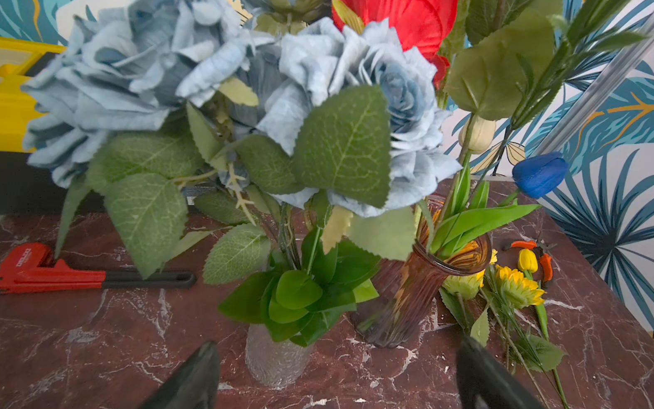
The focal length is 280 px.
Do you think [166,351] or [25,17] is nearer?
[166,351]

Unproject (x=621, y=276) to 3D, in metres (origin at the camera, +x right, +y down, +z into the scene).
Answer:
(0.692, 0.158, 0.633)

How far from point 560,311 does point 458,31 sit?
1.935 feet

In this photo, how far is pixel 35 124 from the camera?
0.435ft

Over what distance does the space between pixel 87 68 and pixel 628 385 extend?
0.790m

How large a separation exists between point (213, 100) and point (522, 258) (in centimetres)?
66.1

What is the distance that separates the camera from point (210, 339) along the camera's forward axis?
1.242 ft

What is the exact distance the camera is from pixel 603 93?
2.099 ft

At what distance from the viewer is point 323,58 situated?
106mm

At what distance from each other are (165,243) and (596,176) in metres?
0.931

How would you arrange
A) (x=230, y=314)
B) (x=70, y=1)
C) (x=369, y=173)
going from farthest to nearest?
(x=70, y=1) > (x=230, y=314) > (x=369, y=173)

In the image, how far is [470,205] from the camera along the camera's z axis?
0.304 m

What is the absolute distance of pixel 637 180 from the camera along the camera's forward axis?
0.597 m

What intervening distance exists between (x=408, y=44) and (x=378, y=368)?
0.388 m

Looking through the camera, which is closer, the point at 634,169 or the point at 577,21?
the point at 577,21

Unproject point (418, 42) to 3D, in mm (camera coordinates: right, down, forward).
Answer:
(57, -94, 167)

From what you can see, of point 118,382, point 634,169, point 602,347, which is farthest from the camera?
point 634,169

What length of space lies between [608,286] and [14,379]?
107.0 centimetres

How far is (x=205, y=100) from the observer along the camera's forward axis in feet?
0.354

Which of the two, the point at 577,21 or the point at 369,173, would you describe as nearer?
the point at 369,173

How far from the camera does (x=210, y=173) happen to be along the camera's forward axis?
0.149 meters

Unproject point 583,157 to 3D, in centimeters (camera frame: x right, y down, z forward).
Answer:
(67.4, -11.6, 69.8)

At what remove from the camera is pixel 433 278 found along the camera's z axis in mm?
306
